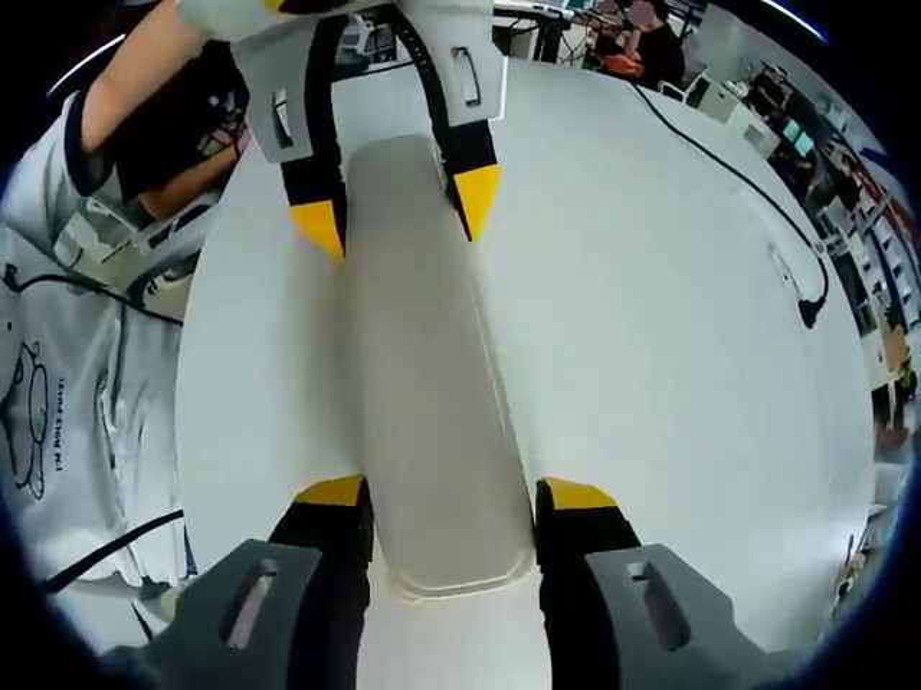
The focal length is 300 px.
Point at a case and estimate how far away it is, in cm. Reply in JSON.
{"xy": [432, 403], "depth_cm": 10.3}
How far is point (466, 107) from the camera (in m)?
0.094
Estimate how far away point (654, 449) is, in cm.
12.7
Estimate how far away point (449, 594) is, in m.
0.082
